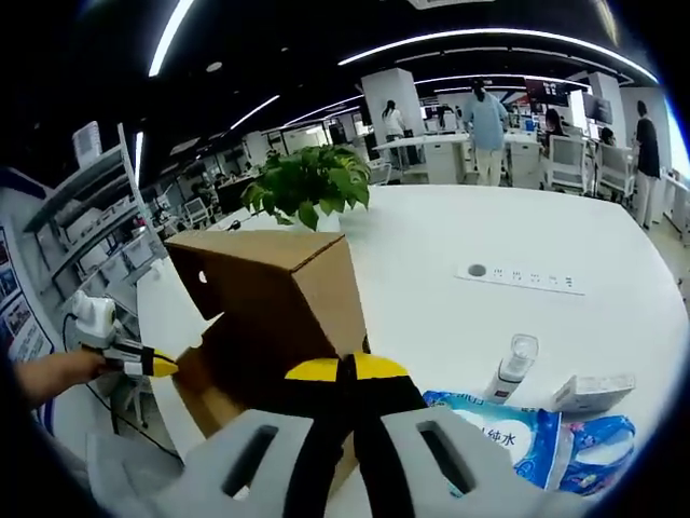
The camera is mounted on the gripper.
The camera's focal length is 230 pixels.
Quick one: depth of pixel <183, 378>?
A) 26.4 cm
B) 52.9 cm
A
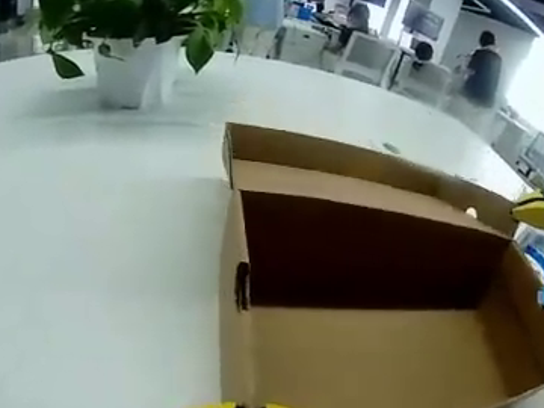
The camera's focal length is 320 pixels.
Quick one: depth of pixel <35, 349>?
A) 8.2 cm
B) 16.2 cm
B
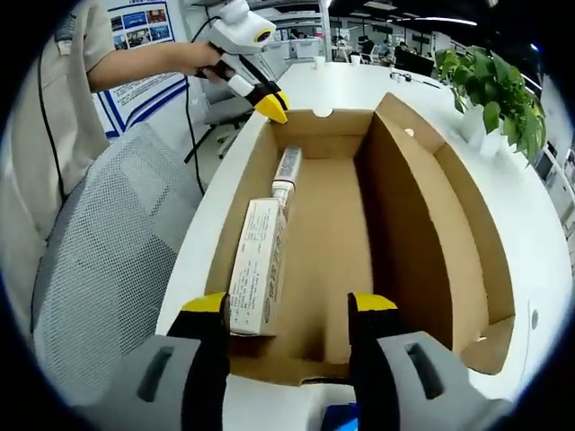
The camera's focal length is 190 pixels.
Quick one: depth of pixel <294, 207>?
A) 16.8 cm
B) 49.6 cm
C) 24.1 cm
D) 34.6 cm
C
